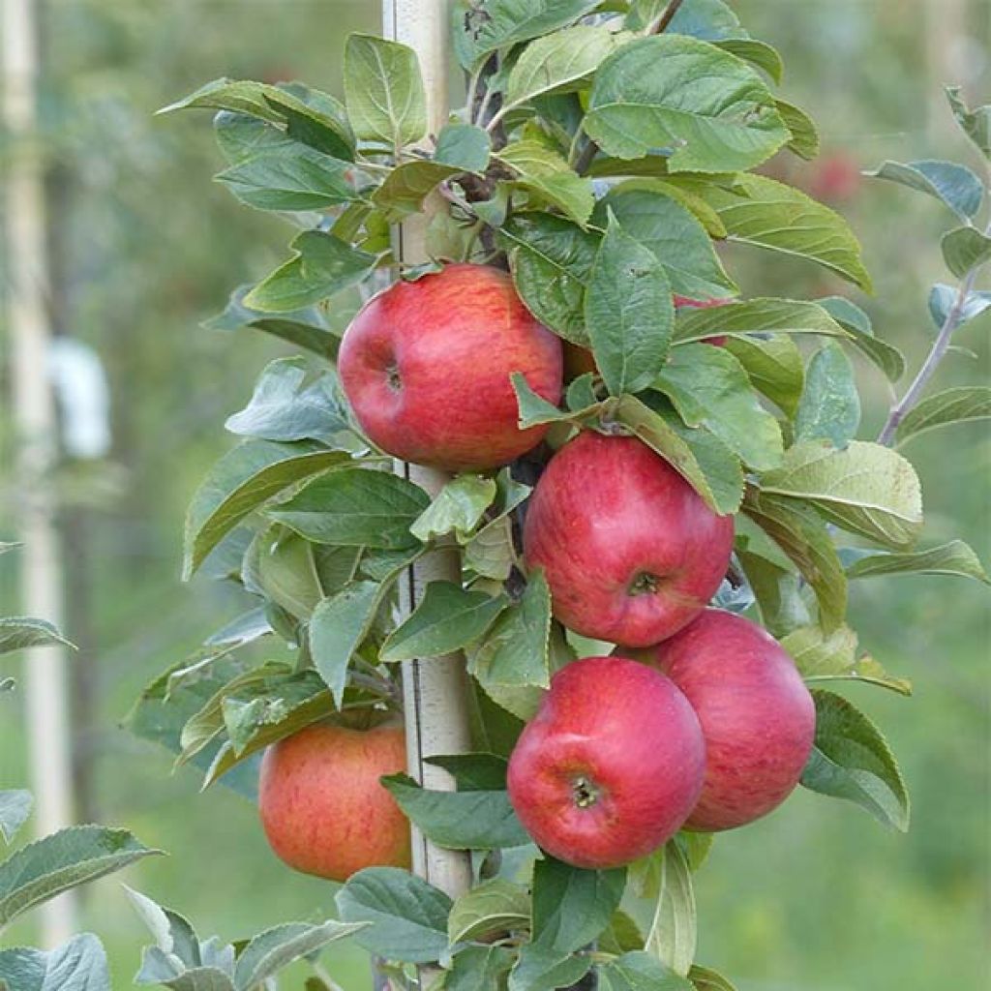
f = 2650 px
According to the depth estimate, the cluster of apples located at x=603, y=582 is 91.1 centimeters from the camera.
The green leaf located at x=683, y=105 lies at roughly 90.8 centimeters from the camera.
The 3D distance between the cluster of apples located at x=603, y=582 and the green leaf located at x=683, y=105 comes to 16.6 centimeters.
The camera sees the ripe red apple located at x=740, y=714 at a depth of 92.1 centimeters.
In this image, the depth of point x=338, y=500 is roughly 92.5 centimeters.
